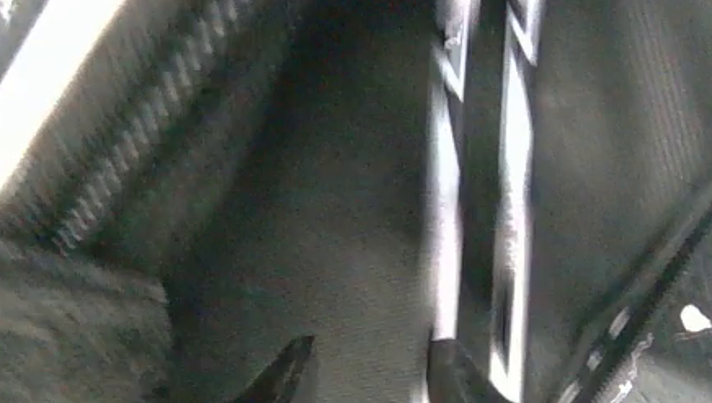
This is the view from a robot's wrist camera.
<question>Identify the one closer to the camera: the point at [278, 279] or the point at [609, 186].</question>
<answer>The point at [609, 186]</answer>
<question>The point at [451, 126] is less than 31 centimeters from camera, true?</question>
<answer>Yep</answer>
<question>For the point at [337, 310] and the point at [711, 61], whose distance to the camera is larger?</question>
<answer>The point at [337, 310]</answer>
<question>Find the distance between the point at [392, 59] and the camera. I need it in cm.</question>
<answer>17.7 centimeters</answer>
